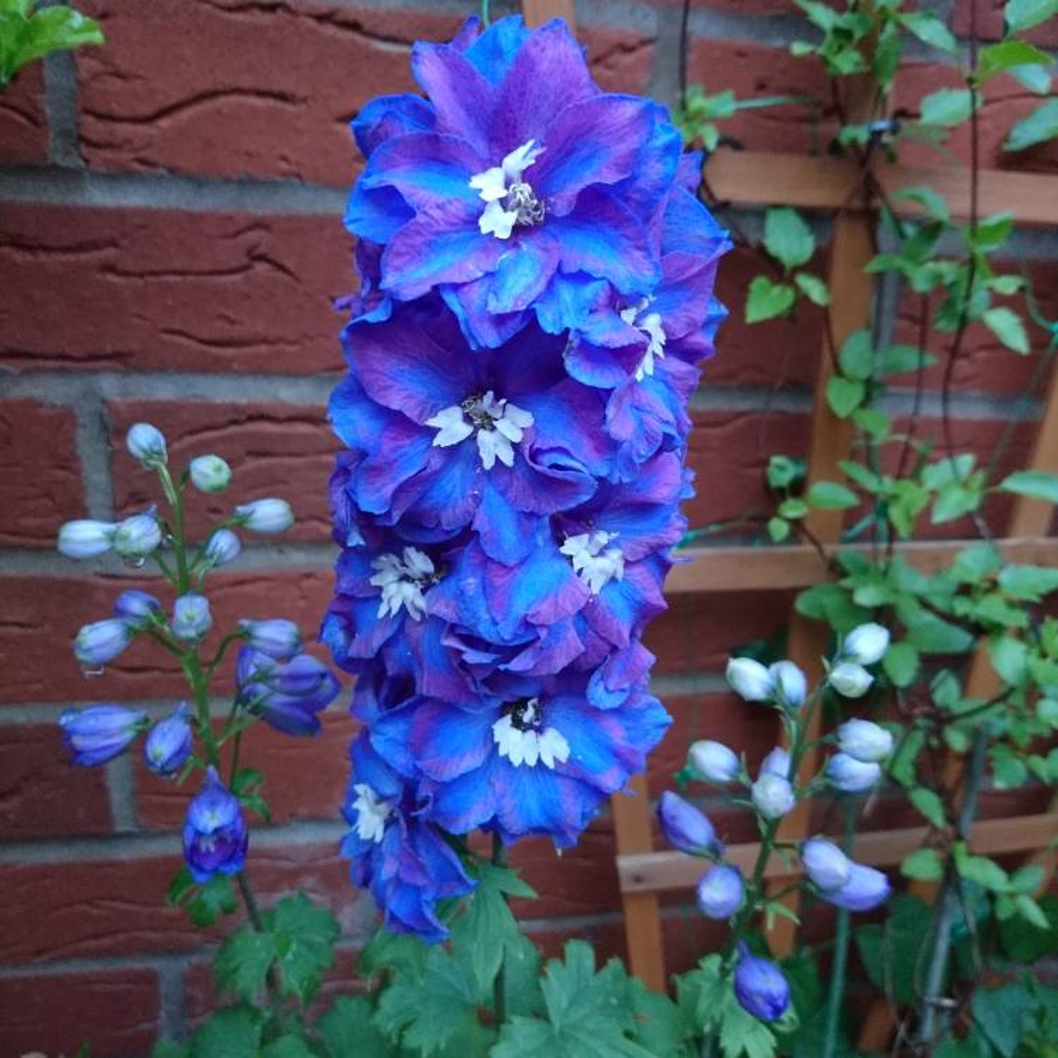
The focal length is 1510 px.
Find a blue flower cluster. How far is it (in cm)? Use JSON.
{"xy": [507, 447], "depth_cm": 31.5}
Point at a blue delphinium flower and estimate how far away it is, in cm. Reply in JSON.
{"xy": [215, 831], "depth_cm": 38.6}
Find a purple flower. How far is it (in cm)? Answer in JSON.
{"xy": [512, 178], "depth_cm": 31.2}
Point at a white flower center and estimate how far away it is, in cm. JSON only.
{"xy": [484, 425], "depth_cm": 31.5}
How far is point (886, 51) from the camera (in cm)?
44.7
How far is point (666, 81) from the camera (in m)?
0.461
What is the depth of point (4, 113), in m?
0.425
